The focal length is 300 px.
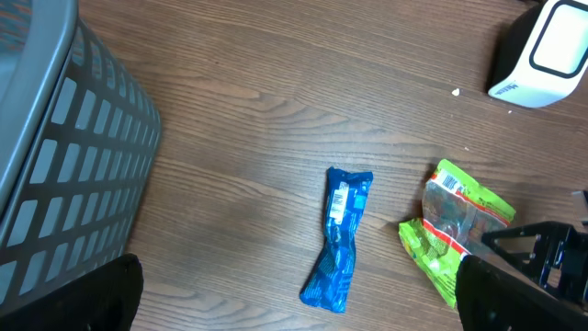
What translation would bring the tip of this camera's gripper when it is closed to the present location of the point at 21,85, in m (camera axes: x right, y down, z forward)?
(-0.122, -0.070, 0.038)

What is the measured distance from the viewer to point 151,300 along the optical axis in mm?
392

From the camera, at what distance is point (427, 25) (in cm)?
44.1

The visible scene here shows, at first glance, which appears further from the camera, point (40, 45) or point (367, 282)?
point (367, 282)

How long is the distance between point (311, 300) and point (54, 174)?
0.320 meters

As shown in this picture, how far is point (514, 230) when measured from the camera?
335 millimetres

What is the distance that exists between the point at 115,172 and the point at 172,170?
0.433 feet

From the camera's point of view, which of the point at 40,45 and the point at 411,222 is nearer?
the point at 40,45

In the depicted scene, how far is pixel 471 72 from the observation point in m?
0.443

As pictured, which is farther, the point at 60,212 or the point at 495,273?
the point at 60,212

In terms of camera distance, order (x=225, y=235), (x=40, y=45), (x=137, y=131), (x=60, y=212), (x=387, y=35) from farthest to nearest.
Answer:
(x=387, y=35)
(x=225, y=235)
(x=137, y=131)
(x=60, y=212)
(x=40, y=45)

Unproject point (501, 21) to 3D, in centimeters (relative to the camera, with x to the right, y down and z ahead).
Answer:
(31.4, -22.1, 45.0)

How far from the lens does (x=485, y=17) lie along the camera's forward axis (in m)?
0.449

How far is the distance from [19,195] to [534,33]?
52.8 cm

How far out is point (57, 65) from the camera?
5.38 inches

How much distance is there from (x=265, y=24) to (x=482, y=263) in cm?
42.1

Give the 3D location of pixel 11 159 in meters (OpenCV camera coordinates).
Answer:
(-0.126, -0.003, 0.131)

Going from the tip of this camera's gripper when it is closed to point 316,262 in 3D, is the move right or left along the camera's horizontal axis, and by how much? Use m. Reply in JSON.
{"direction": "right", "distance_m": 0.030}

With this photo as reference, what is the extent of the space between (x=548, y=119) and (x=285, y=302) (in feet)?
1.566

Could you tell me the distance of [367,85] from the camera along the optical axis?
42.9 cm

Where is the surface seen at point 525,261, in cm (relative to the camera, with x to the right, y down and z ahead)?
(24.7, 10.2, 31.7)

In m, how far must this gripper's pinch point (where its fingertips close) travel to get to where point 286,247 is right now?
0.324

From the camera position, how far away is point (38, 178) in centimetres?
16.8

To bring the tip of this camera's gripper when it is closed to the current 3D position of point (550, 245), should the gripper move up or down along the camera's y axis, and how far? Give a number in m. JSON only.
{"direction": "down", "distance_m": 0.046}

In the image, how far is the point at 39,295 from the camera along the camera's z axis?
0.203 metres

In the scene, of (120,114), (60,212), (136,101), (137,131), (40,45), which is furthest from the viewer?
(137,131)

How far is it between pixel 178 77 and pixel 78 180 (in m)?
0.238
